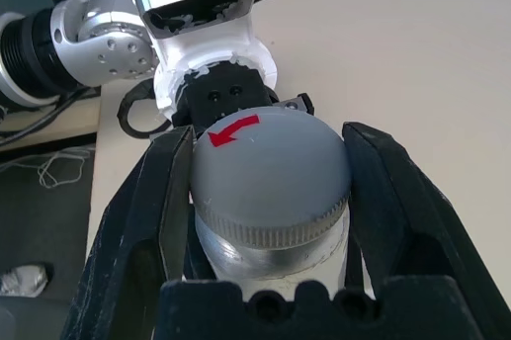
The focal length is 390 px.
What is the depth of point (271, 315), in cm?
6.3
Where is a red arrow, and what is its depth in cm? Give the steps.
Position in the image: (221, 137)
Edges: (212, 141), (259, 120)
Apparent size = √((259 − 212)² + (141 − 120)²) = 51 px
True size ≈ 1.7 cm
Distance from the camera = focal length × true size / apparent size = 390 × 1.7 / 51 = 13.0 cm
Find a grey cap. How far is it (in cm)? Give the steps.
Position in the image: (270, 184)
Edges: (192, 173), (349, 182)
Apparent size = √((349 − 192)² + (182 − 173)²) = 157 px
True size ≈ 4.6 cm
Distance from the camera = focal length × true size / apparent size = 390 × 4.6 / 157 = 11.4 cm
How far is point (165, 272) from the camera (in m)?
0.08
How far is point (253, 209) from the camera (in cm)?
10.5
